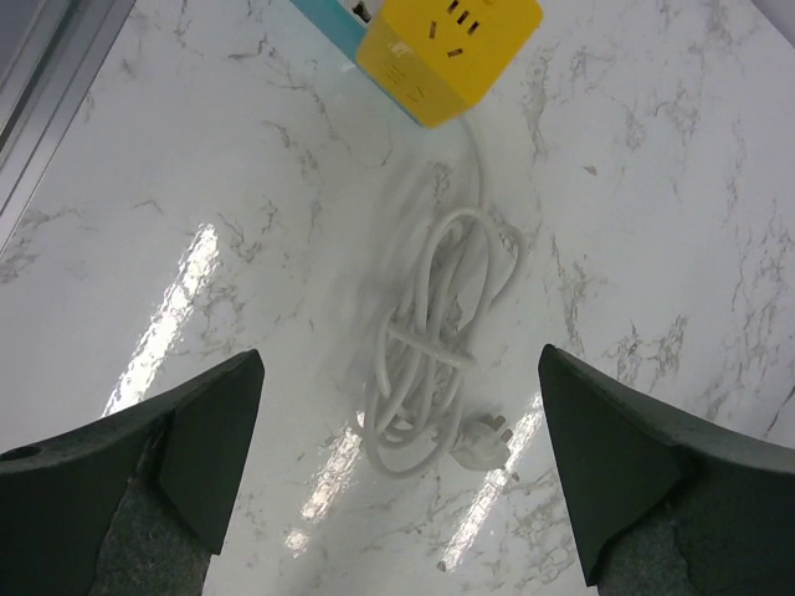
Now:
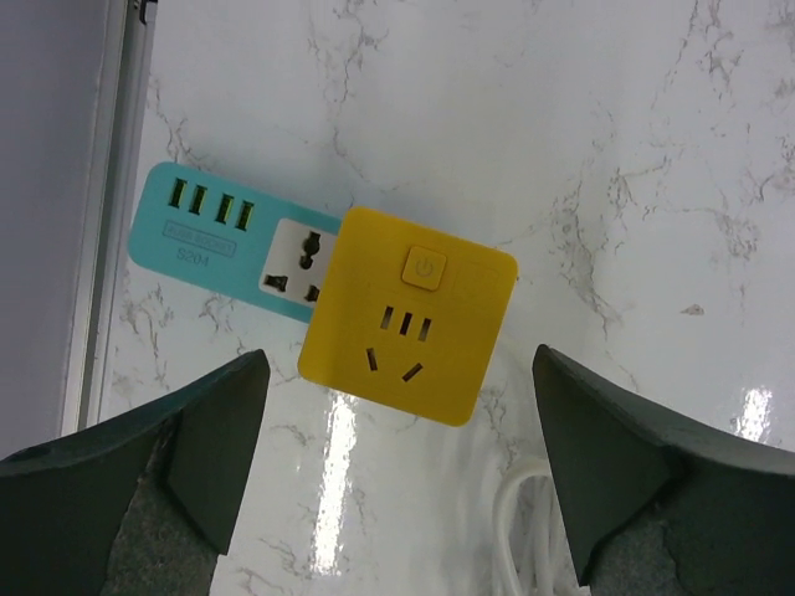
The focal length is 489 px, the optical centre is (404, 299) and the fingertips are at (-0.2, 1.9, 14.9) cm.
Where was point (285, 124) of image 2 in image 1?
out of view
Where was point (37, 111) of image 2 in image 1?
out of view
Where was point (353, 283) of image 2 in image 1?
out of view
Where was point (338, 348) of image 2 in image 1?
[412, 8]
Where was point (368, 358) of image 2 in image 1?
[430, 27]
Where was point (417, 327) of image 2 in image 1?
[469, 24]
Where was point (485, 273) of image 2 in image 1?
[520, 14]
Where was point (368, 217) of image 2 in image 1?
out of view
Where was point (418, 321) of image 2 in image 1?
[470, 20]
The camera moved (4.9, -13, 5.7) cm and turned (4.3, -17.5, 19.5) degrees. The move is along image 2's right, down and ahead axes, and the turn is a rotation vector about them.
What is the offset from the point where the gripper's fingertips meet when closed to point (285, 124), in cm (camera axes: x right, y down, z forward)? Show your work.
Match in image 1: out of view, so can't triangulate
Depth ≈ 24.1 cm
Right of the camera = (x - centre x) · depth / focal length = (285 - 404) · 24.1 / 489 = -5.9 cm
Down from the camera = (y - centre y) · depth / focal length = (124 - 299) · 24.1 / 489 = -8.6 cm
Offset = (right, down, depth) - fingertips = (-5.9, -8.6, 24.1) - (-0.2, 1.9, 14.9) = (-5.7, -10.5, 9.2) cm
Would closing now pinch that exact spot? no
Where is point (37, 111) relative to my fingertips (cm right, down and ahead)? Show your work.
Match in image 1: out of view, so can't triangulate
Depth ≈ 23.3 cm
Right of the camera ≈ -17.7 cm
Down from the camera ≈ -9.1 cm
Offset = (right, down, depth) - fingertips = (-17.7, -9.1, 23.3) - (-0.2, 1.9, 14.9) = (-17.5, -11.0, 8.4) cm
Would closing now pinch that exact spot? no
